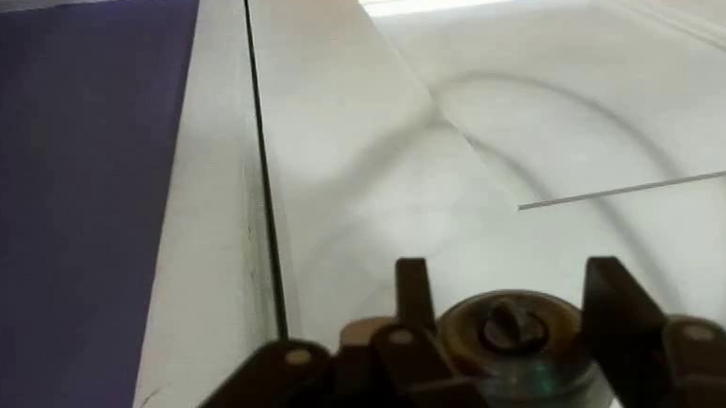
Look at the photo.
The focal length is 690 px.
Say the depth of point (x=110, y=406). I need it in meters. 0.257
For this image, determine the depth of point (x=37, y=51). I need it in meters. 0.701
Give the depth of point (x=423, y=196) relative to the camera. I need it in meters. 0.370
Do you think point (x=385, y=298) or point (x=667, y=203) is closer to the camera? point (x=385, y=298)
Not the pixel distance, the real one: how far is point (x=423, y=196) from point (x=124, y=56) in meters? 0.411
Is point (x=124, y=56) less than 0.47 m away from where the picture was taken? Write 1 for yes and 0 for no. 0
